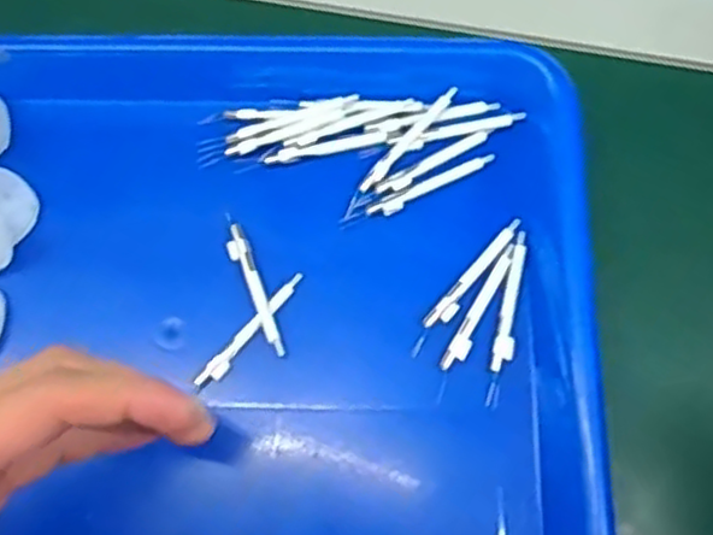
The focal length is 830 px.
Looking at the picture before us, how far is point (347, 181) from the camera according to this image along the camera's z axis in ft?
1.18

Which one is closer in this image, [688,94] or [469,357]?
[469,357]

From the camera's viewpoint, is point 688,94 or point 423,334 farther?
point 688,94

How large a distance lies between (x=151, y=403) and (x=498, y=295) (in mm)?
163

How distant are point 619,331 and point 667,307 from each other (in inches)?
0.95

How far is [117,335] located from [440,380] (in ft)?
0.44

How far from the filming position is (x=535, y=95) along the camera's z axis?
1.197 ft

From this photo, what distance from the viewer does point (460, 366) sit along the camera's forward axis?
1.108ft

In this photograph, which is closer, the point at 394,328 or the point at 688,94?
the point at 394,328

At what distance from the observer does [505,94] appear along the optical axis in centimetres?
36.7

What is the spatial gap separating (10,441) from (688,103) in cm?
31.2

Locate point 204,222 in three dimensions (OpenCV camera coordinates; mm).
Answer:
(-65, -20, 351)

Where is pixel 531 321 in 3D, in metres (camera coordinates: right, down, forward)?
(0.070, 0.021, 0.340)

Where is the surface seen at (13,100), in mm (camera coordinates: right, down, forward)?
(-158, -77, 371)

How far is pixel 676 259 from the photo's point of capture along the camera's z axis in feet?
1.24

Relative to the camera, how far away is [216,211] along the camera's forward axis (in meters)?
0.35

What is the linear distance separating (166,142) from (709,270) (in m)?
0.25

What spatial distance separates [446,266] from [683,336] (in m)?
0.11

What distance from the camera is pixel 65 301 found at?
1.122ft

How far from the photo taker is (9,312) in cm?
33.7

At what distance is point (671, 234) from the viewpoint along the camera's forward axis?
0.38 m
